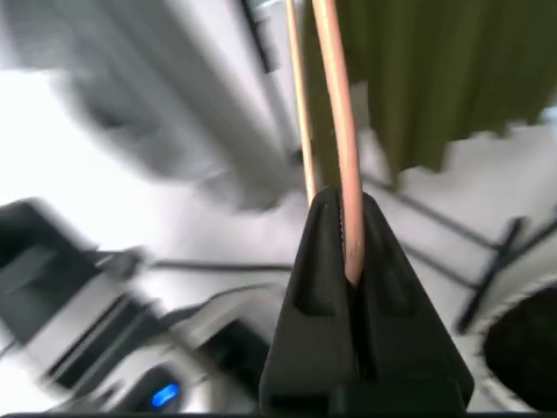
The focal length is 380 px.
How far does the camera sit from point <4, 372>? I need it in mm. 1210 mm
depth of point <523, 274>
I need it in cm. 101.9 cm
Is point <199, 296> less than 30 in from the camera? nope
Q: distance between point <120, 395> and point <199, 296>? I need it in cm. 75.4 cm
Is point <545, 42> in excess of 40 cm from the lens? yep
